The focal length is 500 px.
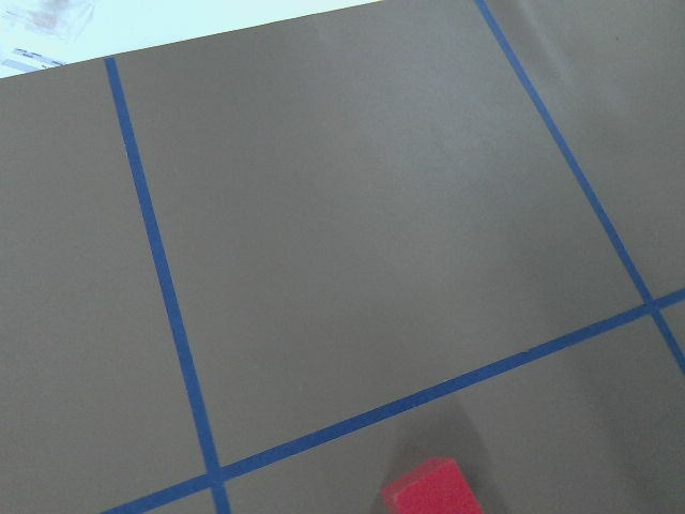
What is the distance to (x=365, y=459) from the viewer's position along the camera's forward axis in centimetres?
38.5

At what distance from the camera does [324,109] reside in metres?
0.487

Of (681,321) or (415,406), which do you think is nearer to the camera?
(415,406)

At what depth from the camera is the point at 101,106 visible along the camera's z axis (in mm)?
462

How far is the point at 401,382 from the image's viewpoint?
1.337 ft

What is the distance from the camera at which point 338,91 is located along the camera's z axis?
49.6cm

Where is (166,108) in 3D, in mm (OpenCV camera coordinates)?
(-166, -142, 469)

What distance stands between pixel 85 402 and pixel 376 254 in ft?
0.855

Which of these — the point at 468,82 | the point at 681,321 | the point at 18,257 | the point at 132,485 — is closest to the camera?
the point at 132,485

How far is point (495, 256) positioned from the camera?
454mm

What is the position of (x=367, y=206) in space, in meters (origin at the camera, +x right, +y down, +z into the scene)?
(0.023, -0.049, 0.458)

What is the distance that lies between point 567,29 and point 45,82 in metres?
0.548

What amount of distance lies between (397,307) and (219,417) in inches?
6.66

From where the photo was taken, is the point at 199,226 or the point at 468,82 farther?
the point at 468,82

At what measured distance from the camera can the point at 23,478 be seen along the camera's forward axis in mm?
356

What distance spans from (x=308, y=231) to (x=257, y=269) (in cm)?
5.7

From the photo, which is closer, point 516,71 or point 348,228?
point 348,228

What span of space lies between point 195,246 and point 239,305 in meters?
0.065

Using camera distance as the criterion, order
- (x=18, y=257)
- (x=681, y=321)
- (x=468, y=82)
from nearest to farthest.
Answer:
(x=18, y=257)
(x=681, y=321)
(x=468, y=82)

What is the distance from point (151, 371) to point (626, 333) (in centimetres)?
40.8

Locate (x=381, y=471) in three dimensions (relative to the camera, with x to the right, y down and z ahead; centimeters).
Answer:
(3.0, 16.4, 38.3)

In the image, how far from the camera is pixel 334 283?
43.0 centimetres

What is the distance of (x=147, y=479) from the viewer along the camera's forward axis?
364 millimetres
